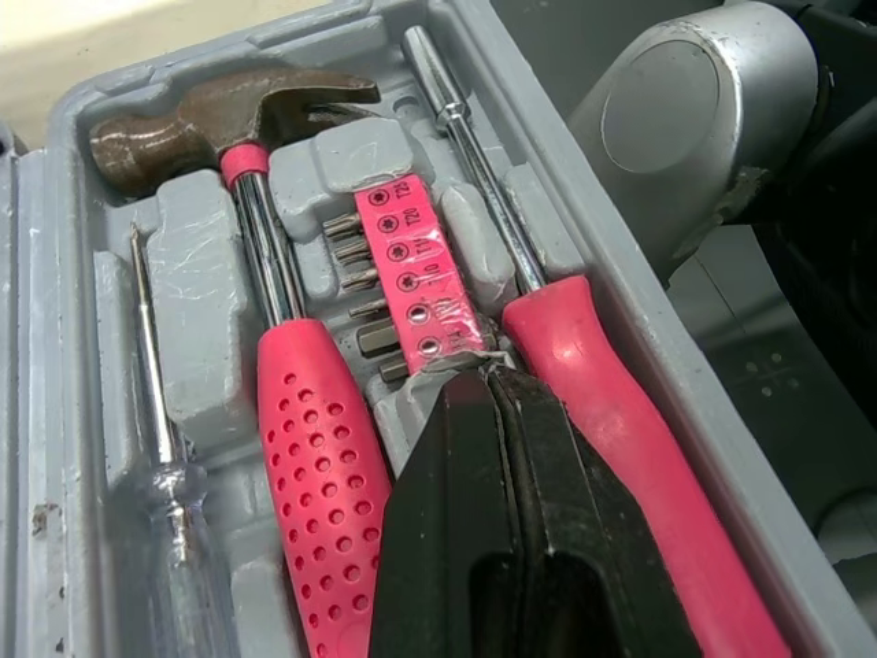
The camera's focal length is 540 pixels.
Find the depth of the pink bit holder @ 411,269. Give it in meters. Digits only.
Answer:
0.103
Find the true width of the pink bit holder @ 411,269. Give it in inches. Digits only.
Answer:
0.6
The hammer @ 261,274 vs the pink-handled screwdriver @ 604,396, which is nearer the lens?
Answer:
pink-handled screwdriver
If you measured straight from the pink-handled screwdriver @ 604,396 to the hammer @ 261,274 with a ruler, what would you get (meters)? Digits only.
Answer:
0.071
